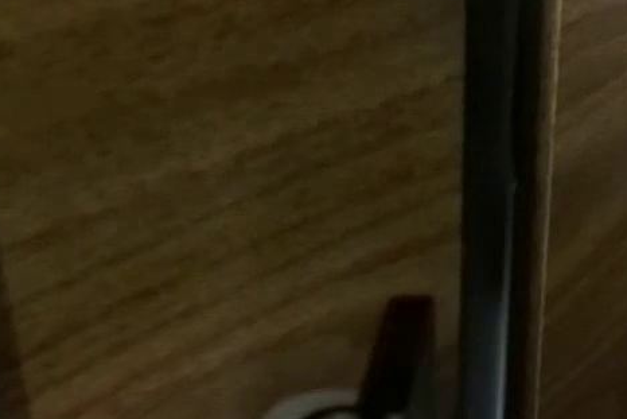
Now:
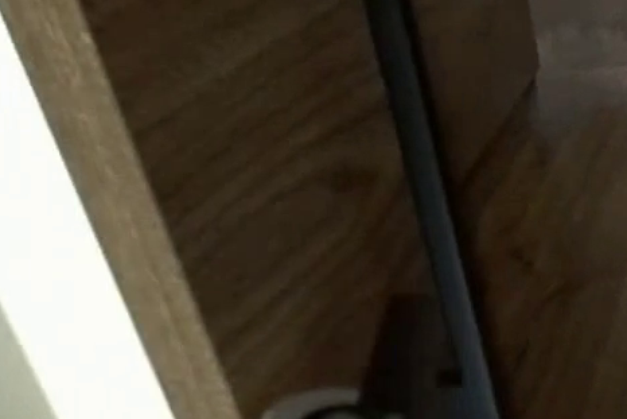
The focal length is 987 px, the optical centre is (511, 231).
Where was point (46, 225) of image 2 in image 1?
hidden
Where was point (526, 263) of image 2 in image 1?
out of view
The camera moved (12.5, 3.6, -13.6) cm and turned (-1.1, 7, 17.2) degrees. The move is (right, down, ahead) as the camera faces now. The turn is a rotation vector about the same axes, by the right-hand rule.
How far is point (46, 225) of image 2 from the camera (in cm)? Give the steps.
Match in image 1: hidden, so can't triangulate
Depth by eye ≈ 35.9 cm
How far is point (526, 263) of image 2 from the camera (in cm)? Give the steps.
Match in image 1: out of view, so can't triangulate
Depth by eye ≈ 69.6 cm
